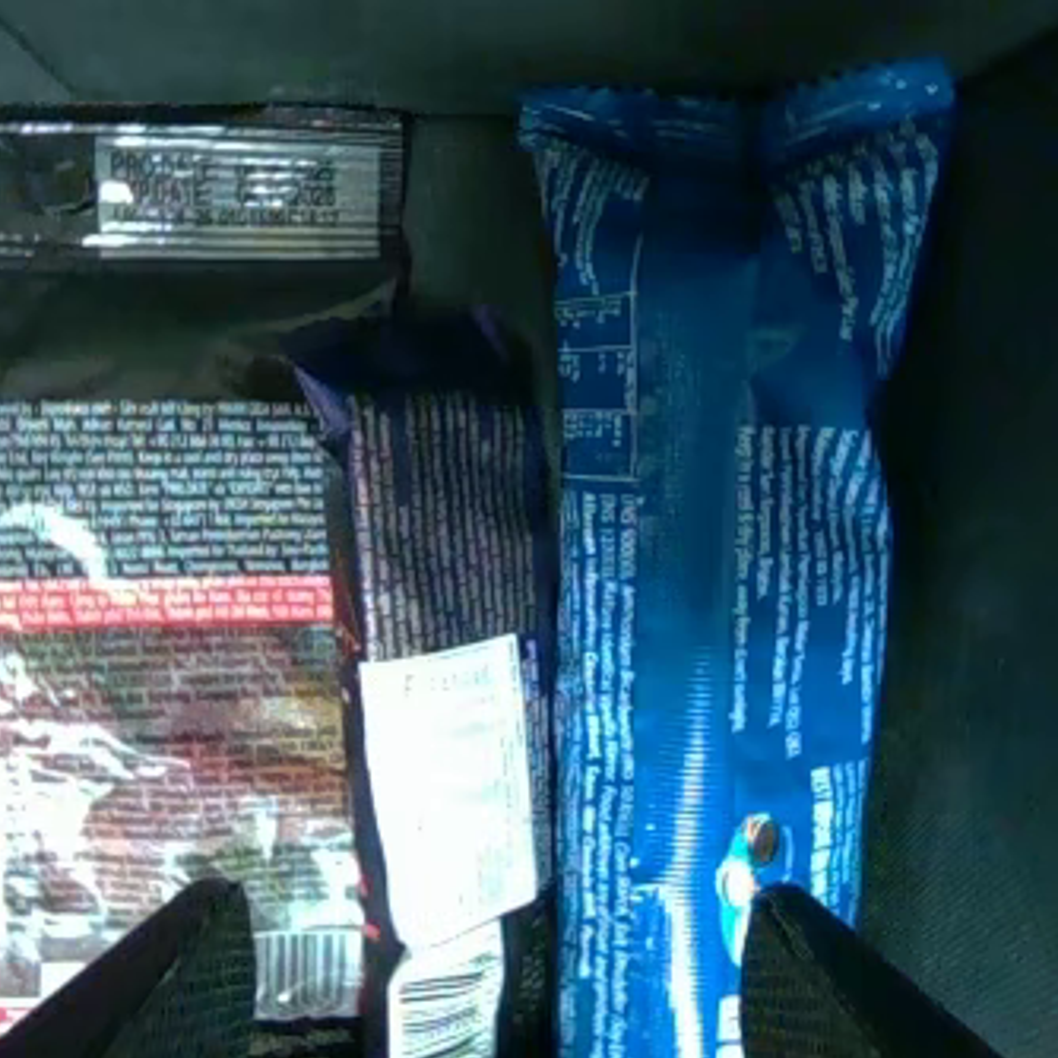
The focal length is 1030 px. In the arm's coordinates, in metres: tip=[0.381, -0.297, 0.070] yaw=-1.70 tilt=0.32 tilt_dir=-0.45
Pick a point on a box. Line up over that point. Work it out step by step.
Box: pixel (1056, 410)
Where the gripper would land: (447, 766)
Offset right in the image ≈ 0.063 m
Offset up in the image ≈ 0.049 m
Image right, in the arm's axes = (cos(yaw), sin(yaw)) = (cos(-1.70), sin(-1.70)) = (-0.129, -0.992)
Image up, in the arm's axes = (-sin(yaw), cos(yaw)) = (0.992, -0.129)
Move = offset right × image right + offset up × image up = 0.063 × (-0.129, -0.992) + 0.049 × (0.992, -0.129) = (0.040, -0.069) m
New position = tip + move = (0.381, -0.297) + (0.040, -0.069) = (0.421, -0.366) m
Distance to move = √(0.040² + (-0.069)²) = 0.080 m
Lined up already (within 0.02 m)? 0.080 ≥ 0.02, so no
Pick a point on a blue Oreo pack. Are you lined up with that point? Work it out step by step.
Blue Oreo pack: pixel (730, 207)
Where the gripper would land: (447, 766)
Offset right in the image ≈ 0.035 m
Offset up in the image ≈ 0.074 m
Image right, in the arm's axes = (cos(yaw), sin(yaw)) = (cos(-1.70), sin(-1.70)) = (-0.129, -0.992)
Image up, in the arm's axes = (-sin(yaw), cos(yaw)) = (0.992, -0.129)
Move = offset right × image right + offset up × image up = 0.035 × (-0.129, -0.992) + 0.074 × (0.992, -0.129) = (0.069, -0.044) m
New position = tip + move = (0.381, -0.297) + (0.069, -0.044) = (0.450, -0.341) m
Distance to move = √(0.069² + (-0.044)²) = 0.082 m
Lined up (within 0.02 m)? 0.082 ≥ 0.02, so no
